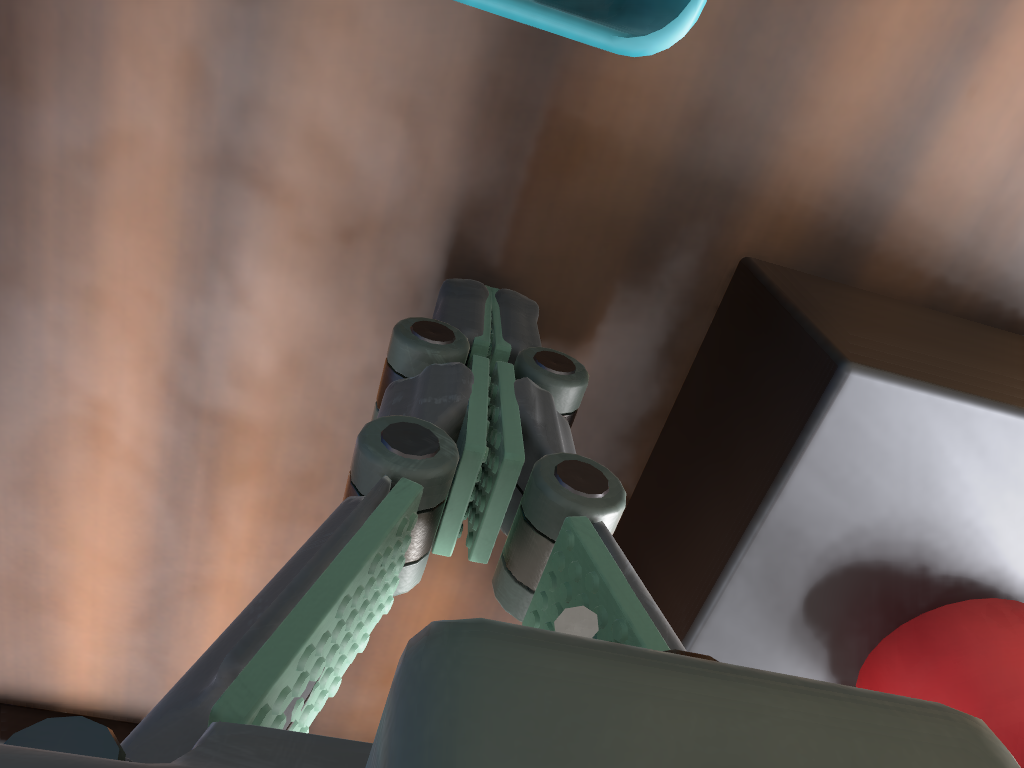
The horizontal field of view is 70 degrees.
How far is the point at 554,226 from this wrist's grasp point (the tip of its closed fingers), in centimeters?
3.7

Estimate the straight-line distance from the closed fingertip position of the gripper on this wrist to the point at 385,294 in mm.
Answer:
31

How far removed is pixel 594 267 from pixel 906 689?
0.378 ft

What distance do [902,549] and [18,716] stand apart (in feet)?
0.905

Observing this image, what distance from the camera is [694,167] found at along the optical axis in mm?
170

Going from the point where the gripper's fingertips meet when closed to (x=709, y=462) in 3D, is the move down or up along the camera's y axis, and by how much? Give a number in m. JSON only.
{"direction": "down", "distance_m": 0.024}

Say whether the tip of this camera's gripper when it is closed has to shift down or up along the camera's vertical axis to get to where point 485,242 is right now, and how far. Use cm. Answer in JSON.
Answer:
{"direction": "up", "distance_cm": 2.9}

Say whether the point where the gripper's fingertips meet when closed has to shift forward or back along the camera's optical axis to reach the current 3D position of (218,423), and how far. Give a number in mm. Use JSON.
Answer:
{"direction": "forward", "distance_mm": 27}

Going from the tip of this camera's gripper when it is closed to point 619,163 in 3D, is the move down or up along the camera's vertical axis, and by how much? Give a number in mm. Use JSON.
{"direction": "up", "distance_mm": 46}

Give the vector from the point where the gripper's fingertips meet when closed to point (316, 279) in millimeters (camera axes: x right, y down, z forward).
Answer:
(-41, -20, 8)

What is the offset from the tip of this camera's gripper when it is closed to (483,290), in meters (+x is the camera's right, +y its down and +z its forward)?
(0.001, -0.017, 0.003)

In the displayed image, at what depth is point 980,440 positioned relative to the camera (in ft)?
0.449

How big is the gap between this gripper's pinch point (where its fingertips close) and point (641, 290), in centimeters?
4.6

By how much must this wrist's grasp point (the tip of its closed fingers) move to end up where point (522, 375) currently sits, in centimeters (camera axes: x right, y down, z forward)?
(1.0, 0.4, -2.5)

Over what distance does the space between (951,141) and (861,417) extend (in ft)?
0.267

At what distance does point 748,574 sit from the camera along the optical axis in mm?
151

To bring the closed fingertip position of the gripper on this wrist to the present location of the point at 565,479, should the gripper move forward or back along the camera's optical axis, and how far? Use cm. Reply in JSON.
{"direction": "back", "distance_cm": 5.8}

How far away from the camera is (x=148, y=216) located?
6.75 inches

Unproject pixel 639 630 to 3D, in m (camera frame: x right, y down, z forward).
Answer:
(0.016, 0.031, 0.092)

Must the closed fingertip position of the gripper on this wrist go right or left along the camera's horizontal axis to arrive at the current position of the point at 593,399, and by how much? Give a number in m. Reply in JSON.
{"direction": "right", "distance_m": 0.030}
